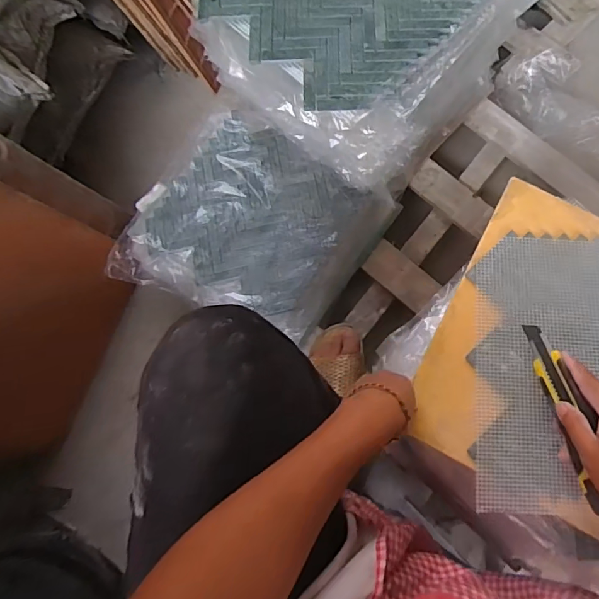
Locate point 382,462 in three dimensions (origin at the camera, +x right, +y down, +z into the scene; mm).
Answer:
(143, 256, 776)

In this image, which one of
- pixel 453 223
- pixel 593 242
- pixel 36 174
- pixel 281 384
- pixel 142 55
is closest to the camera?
pixel 281 384

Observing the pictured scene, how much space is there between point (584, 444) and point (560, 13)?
85.3cm

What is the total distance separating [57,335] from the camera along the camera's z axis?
2.607ft

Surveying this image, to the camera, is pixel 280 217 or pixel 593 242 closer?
pixel 593 242

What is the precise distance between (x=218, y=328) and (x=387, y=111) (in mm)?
323

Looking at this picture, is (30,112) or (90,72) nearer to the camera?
(30,112)

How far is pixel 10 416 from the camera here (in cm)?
77.4

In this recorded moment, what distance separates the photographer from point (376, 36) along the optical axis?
51.9 centimetres

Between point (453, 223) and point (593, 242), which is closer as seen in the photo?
point (593, 242)

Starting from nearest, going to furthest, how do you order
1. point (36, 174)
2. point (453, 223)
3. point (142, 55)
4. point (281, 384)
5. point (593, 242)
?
point (281, 384) → point (593, 242) → point (36, 174) → point (453, 223) → point (142, 55)

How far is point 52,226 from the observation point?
72.8 centimetres

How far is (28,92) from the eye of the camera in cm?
68.7

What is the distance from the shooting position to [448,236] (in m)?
0.788

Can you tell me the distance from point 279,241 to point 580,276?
0.437m

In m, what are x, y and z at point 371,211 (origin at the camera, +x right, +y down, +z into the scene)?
(0.120, -0.143, 0.724)

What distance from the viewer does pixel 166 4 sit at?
0.736 meters

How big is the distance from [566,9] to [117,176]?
922 mm

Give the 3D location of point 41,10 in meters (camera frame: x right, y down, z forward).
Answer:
(-0.349, -0.410, 0.698)

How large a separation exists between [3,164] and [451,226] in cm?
64.3

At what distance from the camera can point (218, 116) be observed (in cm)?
77.7

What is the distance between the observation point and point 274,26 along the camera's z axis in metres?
0.535

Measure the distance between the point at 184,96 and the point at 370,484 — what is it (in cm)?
79.5
